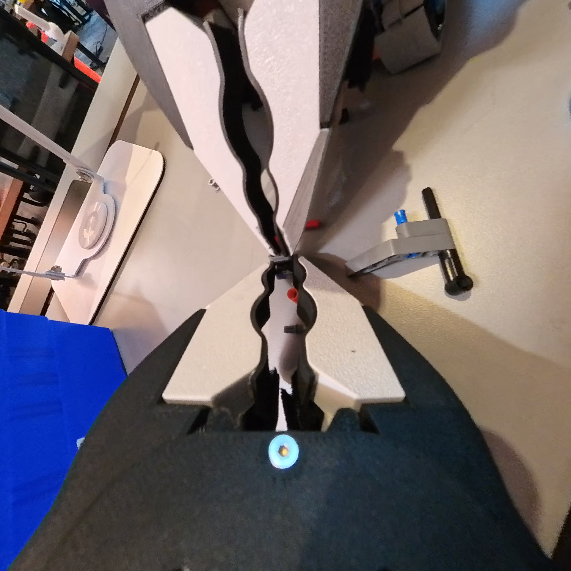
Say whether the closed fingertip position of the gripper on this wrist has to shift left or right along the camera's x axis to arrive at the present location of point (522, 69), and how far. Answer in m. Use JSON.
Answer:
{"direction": "right", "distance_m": 0.112}

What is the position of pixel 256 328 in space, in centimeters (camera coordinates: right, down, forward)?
(-1.0, 1.5, 8.5)

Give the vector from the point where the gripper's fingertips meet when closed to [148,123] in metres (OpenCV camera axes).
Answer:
(-0.174, -0.189, 0.152)

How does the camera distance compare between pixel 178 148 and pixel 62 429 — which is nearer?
pixel 62 429

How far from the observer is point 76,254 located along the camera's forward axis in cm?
31.6

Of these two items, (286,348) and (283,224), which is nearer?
(283,224)

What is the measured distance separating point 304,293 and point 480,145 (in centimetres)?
11.2

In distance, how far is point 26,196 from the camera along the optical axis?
5.803 feet

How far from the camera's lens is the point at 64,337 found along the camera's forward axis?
0.663 feet

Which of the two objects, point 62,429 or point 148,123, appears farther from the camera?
point 148,123

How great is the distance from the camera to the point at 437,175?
12.3 cm

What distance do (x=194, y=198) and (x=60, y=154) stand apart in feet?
0.673

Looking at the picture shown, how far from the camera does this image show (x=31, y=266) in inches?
16.54

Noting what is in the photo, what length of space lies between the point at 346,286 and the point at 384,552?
4.23 inches

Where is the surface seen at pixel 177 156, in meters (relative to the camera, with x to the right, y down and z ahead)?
(-0.114, -0.136, 0.252)

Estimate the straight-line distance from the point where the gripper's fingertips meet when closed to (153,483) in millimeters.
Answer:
122

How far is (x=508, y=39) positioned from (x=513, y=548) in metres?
0.198

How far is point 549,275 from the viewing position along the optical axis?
9.5 centimetres

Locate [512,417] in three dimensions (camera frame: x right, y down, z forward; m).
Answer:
(0.087, 0.051, 0.092)

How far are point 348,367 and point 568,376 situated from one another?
0.086 meters

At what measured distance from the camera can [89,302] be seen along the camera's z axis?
0.909 ft

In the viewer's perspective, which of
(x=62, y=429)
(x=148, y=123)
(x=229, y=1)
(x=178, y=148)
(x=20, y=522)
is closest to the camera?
(x=229, y=1)

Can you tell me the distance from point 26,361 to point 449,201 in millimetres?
282

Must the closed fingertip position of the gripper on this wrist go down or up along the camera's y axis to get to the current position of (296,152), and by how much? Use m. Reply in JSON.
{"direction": "up", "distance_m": 0.037}

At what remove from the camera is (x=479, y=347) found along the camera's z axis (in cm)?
10.1

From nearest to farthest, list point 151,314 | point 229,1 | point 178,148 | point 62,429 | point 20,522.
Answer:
point 229,1
point 20,522
point 62,429
point 151,314
point 178,148

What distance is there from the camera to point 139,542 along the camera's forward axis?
0.038 m
